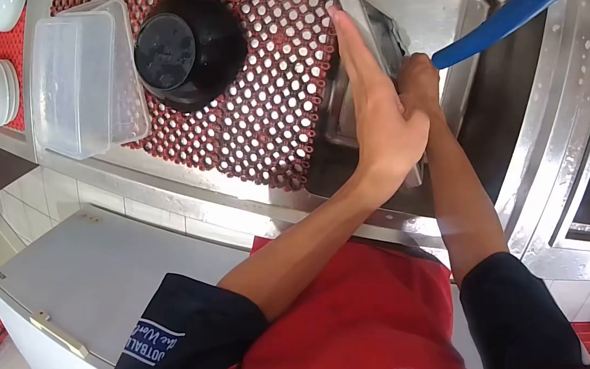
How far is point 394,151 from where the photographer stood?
0.28 m

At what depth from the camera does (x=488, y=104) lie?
0.58 metres

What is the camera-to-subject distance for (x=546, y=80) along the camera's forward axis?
355mm

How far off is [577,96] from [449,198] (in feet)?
0.87

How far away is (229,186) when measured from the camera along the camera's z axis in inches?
20.36

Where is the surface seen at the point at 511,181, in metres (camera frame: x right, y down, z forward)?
(0.325, 0.002, 0.426)

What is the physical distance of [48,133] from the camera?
1.756 ft

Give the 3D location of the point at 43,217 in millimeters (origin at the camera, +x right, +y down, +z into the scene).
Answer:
(-1853, 285, 1910)

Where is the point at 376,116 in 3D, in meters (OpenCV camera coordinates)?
(0.069, -0.058, 0.274)

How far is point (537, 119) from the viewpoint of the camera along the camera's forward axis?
14.93 inches

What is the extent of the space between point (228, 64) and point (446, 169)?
36.5cm

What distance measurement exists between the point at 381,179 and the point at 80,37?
0.46m

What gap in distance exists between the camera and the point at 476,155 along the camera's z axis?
0.62 m

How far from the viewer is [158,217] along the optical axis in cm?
160.3

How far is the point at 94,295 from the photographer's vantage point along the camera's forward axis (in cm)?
151.1
